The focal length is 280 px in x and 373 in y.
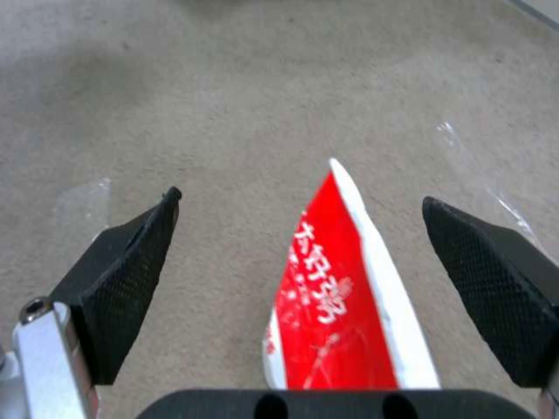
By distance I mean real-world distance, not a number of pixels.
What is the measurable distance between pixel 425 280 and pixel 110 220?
29.3 cm

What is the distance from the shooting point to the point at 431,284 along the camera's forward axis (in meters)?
0.259

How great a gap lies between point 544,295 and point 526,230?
11.68 inches

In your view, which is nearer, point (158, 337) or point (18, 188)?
point (158, 337)

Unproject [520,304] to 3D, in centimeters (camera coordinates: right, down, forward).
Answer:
(6.2, 1.8, 7.3)

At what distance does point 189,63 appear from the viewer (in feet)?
1.298

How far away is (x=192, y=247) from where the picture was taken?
0.258 metres

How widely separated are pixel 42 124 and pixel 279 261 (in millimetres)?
296

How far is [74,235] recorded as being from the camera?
256mm

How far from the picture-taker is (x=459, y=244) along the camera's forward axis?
0.321ft

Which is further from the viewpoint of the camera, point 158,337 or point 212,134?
point 212,134

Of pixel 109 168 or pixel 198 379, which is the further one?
pixel 109 168

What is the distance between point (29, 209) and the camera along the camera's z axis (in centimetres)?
26.9

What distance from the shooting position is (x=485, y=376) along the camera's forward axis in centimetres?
22.4

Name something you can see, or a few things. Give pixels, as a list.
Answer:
- packet (332, 309)

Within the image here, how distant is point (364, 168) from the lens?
12.70 inches

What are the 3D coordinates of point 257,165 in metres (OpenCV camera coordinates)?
(-0.026, -0.037, 0.311)

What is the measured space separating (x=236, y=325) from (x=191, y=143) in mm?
166
